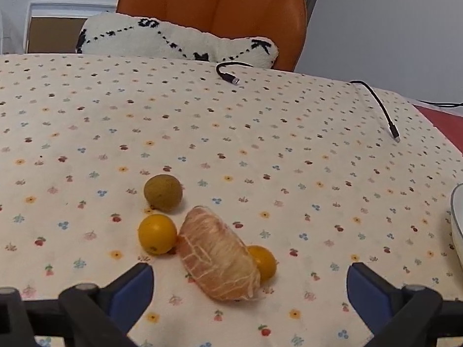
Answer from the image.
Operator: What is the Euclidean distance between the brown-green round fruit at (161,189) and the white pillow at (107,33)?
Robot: 65.7 centimeters
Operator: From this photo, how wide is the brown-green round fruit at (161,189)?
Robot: 2.8 centimeters
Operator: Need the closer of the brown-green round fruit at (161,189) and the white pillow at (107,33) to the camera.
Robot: the brown-green round fruit
